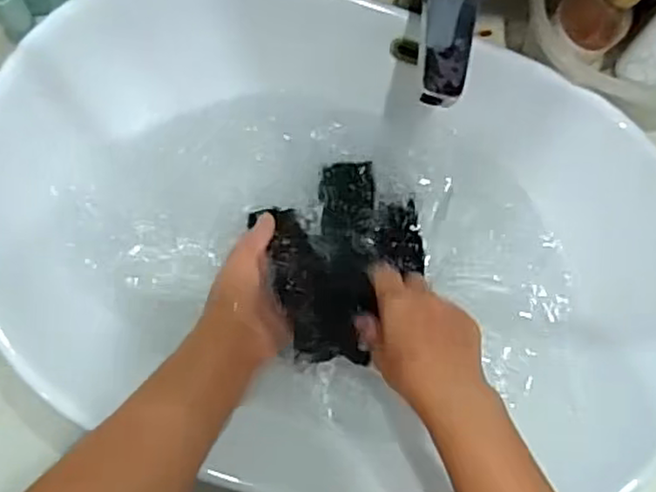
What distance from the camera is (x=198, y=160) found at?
0.605 metres

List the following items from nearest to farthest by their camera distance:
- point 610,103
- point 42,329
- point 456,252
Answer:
point 42,329
point 610,103
point 456,252

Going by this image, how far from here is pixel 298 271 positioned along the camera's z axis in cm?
57.6

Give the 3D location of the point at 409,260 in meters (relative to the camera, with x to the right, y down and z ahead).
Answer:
(0.074, 0.016, 0.619)

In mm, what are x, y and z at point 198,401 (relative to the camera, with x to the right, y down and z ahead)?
(-82, 100, 422)

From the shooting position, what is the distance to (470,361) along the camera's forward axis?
18.23 inches

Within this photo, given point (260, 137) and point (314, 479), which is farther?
point (260, 137)

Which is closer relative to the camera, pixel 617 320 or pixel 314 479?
pixel 314 479

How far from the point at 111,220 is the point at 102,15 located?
15.7 cm

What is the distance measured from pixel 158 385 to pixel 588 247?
38.8cm

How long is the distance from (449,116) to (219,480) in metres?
0.360

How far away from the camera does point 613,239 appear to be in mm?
584

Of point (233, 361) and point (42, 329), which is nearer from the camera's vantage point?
point (233, 361)

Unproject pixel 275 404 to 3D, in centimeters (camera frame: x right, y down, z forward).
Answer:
(-4.4, 13.4, 55.4)

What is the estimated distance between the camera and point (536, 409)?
1.940ft

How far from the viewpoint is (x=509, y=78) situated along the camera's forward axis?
58.9 centimetres

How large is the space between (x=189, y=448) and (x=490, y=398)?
7.87 inches

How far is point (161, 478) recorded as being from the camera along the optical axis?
0.382m

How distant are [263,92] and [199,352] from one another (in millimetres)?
267

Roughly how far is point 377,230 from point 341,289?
67 millimetres

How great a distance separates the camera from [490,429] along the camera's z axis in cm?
42.5

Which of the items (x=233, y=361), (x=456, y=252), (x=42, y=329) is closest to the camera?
(x=233, y=361)

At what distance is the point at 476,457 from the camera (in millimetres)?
413
